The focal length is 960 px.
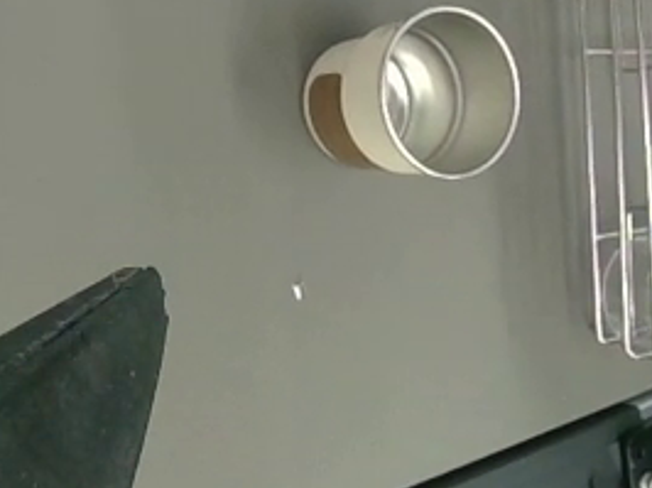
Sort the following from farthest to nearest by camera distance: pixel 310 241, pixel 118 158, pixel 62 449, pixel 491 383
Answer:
pixel 491 383 > pixel 310 241 > pixel 118 158 > pixel 62 449

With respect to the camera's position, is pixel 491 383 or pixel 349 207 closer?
pixel 349 207

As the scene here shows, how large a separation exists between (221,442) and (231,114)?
0.511 feet

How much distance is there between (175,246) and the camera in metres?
0.451

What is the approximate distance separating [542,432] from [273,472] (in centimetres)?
17.8

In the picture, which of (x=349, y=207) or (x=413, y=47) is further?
(x=349, y=207)

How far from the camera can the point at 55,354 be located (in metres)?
0.112

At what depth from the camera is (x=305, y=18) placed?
1.559ft

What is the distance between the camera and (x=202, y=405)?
46.3cm

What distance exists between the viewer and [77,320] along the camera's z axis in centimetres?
12.2

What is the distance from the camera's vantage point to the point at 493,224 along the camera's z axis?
54.2 cm

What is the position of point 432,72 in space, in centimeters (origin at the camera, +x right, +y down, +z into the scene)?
(5.3, -8.5, 46.8)

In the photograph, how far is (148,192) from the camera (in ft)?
1.451

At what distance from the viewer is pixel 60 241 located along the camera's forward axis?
425mm

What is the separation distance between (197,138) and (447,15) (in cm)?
12.9

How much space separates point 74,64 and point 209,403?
6.58 inches

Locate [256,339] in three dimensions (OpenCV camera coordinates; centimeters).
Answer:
(-3.3, 4.5, 47.4)

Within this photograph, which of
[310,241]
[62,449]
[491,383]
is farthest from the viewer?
[491,383]

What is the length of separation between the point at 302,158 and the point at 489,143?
0.311ft

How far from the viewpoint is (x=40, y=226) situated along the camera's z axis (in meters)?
0.420

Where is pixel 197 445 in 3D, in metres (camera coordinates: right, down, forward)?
(-0.059, 0.093, 0.463)

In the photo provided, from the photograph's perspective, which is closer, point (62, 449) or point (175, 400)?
point (62, 449)

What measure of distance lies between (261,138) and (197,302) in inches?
3.30
